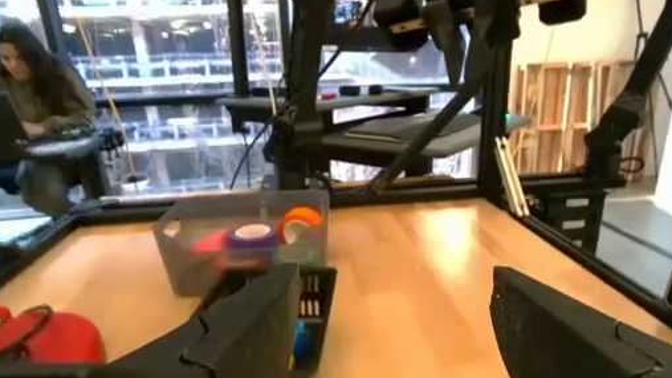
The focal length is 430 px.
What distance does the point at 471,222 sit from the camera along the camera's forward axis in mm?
676

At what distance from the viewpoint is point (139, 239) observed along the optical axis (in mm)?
667

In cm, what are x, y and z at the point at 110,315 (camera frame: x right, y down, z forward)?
(-24.2, 13.6, 46.2)

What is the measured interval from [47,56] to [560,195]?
2617 mm

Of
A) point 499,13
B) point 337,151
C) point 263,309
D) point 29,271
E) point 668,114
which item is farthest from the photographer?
point 668,114

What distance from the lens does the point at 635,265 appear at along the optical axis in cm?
224.2

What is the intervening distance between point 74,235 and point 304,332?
19.86 inches

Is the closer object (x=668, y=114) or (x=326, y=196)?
(x=326, y=196)

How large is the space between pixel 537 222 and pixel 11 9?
3791 mm

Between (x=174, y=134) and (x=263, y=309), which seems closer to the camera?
(x=263, y=309)

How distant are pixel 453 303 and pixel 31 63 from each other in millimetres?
2641

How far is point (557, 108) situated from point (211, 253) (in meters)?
3.536

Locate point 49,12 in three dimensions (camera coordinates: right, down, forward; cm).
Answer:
(-202.1, -124.3, 314.4)

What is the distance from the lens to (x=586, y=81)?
3.334 m

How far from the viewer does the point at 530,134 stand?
11.379ft

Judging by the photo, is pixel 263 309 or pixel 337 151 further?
pixel 337 151

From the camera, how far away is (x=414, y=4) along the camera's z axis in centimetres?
42.0

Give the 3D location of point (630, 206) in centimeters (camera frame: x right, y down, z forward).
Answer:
(223.1, 13.0, 313.9)

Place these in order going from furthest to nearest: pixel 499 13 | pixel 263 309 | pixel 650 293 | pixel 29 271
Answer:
pixel 29 271
pixel 650 293
pixel 499 13
pixel 263 309

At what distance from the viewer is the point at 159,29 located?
3.297 m

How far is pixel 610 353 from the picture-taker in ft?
0.199

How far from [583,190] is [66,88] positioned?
2535mm

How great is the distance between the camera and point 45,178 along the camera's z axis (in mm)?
2348
